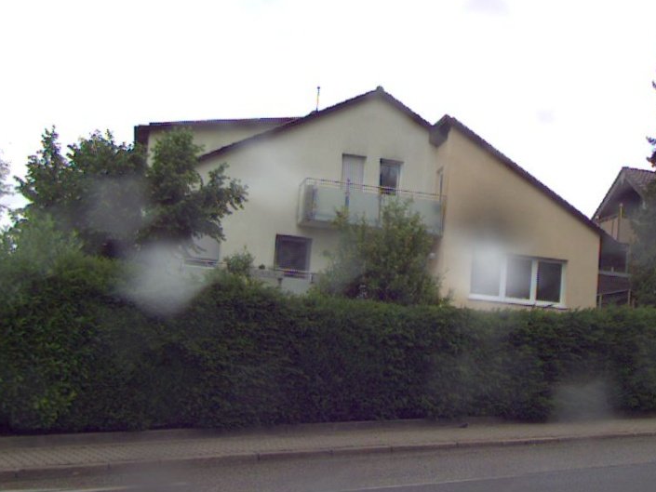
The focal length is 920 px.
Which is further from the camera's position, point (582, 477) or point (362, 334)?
point (362, 334)

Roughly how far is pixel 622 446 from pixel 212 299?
6.82 m

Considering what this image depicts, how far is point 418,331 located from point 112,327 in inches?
230

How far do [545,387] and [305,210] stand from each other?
1156 cm

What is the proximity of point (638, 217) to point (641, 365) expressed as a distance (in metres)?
14.3

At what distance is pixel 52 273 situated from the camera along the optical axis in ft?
45.3

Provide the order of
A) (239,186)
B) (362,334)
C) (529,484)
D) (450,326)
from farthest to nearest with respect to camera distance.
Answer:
1. (239,186)
2. (450,326)
3. (362,334)
4. (529,484)

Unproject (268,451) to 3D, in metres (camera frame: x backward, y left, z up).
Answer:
(-13.10, 0.86, -2.86)

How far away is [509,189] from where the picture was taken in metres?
29.4

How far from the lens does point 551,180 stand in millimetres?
29359

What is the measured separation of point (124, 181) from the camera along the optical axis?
79.6 feet

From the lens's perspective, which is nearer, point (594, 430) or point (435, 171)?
point (594, 430)

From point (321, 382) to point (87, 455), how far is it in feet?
15.9

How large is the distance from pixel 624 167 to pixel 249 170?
22.9 metres

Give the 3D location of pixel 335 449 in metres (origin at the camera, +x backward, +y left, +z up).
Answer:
(-13.41, -0.11, -2.91)

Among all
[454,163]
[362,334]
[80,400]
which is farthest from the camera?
[454,163]

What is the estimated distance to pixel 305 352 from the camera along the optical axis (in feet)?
51.3

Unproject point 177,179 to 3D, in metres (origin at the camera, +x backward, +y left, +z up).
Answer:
(-23.84, 3.86, 1.62)

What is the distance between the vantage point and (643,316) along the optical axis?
1988 cm

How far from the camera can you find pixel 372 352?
16385mm

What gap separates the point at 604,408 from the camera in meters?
19.5

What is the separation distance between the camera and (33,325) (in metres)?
13.4

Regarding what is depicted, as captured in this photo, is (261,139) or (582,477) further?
(261,139)
